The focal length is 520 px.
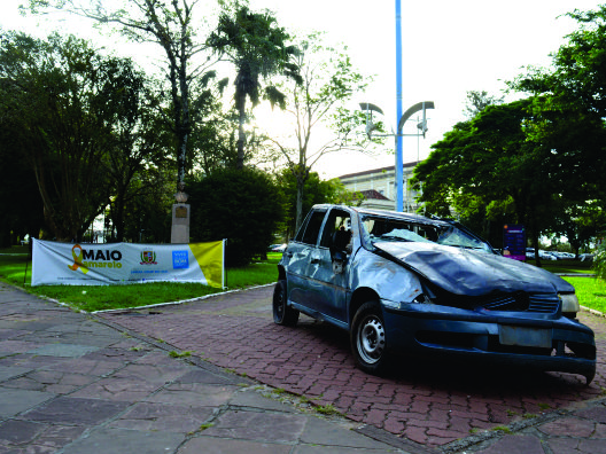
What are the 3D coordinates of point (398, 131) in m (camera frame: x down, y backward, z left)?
(-2.98, -16.08, -2.98)

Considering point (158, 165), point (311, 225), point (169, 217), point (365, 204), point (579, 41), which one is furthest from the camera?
point (365, 204)

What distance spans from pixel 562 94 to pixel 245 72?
16907 mm

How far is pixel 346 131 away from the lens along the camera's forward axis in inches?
1304

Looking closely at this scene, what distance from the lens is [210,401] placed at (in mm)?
4057

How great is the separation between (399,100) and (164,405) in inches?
542

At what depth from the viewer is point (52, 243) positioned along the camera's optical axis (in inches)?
503

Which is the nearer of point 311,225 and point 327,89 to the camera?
point 311,225

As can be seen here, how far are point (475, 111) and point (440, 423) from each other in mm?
48094

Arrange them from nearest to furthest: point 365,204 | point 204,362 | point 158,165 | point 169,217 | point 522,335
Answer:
point 522,335, point 204,362, point 158,165, point 169,217, point 365,204

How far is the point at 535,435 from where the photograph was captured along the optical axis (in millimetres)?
3504

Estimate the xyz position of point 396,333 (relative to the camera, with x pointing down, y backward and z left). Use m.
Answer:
(0.92, -4.49, -0.81)

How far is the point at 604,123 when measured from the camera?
2317 centimetres

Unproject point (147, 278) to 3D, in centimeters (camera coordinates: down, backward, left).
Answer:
(132, -1341, 402)

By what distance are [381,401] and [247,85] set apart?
94.0 ft

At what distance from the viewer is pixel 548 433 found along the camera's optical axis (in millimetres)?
3535

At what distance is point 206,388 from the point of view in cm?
445

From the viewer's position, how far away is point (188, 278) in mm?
13705

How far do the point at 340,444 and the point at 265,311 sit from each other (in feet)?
22.2

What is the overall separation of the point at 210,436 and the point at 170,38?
18450mm

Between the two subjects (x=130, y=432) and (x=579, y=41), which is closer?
(x=130, y=432)

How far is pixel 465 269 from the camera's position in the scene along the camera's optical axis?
4.64 meters
